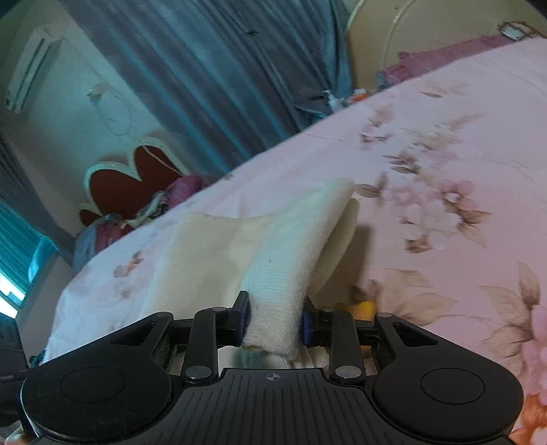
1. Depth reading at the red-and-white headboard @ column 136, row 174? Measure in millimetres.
1705
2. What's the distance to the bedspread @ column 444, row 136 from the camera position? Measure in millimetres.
248
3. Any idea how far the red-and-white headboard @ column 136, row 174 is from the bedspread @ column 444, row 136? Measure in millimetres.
1945
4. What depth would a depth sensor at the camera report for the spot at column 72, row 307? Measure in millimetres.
586
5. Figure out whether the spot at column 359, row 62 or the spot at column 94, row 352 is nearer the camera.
spot at column 94, row 352
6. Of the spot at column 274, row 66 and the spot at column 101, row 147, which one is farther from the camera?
spot at column 101, row 147
